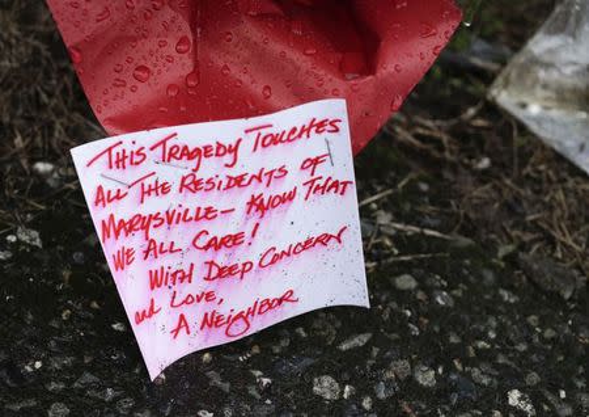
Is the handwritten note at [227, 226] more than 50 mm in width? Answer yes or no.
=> yes
